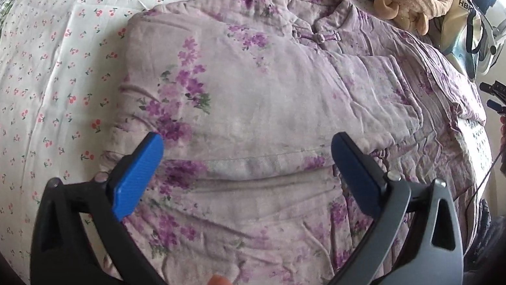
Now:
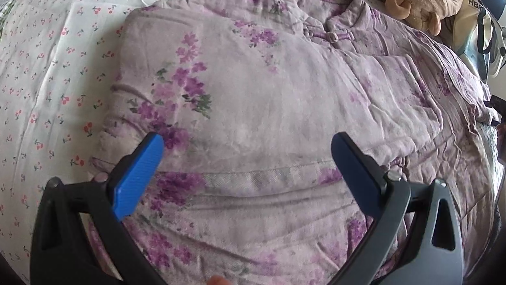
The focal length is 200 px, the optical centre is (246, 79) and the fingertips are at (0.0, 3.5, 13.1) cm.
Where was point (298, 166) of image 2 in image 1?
[284, 154]
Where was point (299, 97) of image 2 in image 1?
[286, 95]
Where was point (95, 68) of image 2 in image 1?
[100, 68]
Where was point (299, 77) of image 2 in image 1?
[286, 77]
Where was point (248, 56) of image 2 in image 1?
[242, 58]
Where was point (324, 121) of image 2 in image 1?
[307, 116]
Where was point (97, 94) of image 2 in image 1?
[103, 93]
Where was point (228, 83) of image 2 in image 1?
[224, 82]
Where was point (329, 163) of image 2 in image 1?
[311, 152]
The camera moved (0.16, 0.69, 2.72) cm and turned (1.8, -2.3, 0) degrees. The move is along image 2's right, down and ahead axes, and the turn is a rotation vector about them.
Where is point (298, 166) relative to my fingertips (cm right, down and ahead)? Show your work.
Same point in image 1: (284, 154)
Lens distortion: small
With the camera's turn undone = (284, 154) rotated by (-1.8, 2.3, 0) degrees = (293, 162)
Parallax in x = 293 − 298 = -5 px, too small to triangulate
Depth ≈ 13.8 cm
Right of the camera ≈ 3.9 cm
Down from the camera ≈ 6.7 cm
Offset = (right, down, depth) − fingertips = (3.9, 6.7, 13.8) − (0.0, 3.5, 13.1) = (3.9, 3.2, 0.7) cm
Would the fingertips close on that exact spot? no
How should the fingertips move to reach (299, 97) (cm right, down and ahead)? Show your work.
Same point in image 1: (286, 95)
Lens distortion: small
With the camera's turn undone = (286, 95) rotated by (-1.8, 2.3, 0) degrees = (295, 102)
Parallax in y = 102 − 97 = 5 px, too small to triangulate
Depth ≈ 18.0 cm
Right of the camera ≈ 4.9 cm
Down from the camera ≈ 1.7 cm
Offset = (right, down, depth) − fingertips = (4.9, 1.7, 18.0) − (0.0, 3.5, 13.1) = (4.9, -1.8, 4.9) cm
Would the fingertips close on that exact spot? no
